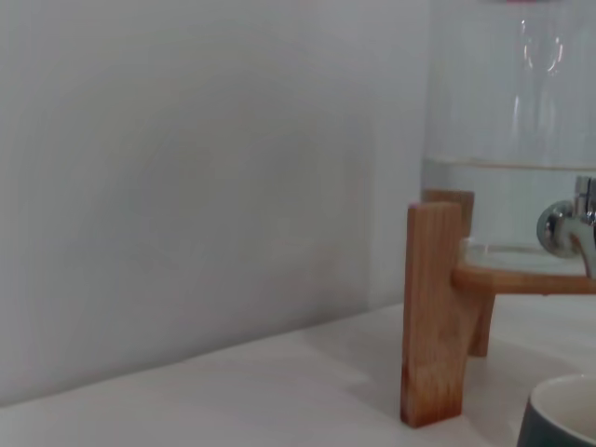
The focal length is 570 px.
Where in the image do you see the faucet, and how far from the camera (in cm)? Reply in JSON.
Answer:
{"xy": [570, 223], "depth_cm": 31.7}

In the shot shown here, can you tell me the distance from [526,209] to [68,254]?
0.31 m

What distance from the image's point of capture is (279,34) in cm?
48.2

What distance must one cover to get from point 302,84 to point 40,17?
0.22 meters

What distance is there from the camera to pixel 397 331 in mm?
537

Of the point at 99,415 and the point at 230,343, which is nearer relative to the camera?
the point at 99,415

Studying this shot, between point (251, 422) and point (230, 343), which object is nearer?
point (251, 422)

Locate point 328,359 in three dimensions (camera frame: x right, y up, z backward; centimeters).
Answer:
(3.0, -11.0, -46.7)

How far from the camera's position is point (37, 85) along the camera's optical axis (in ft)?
1.24

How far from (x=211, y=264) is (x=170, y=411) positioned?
0.446 feet

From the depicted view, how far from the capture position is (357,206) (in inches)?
22.53

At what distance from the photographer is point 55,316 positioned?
1.336 feet

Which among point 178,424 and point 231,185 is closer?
point 178,424

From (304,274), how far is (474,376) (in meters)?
0.18

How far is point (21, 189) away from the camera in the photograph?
382 mm

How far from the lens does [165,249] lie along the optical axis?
0.45m

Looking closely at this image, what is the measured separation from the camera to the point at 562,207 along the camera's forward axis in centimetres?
32.4

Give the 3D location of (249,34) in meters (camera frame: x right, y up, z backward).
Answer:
(-0.035, 0.156, -0.464)
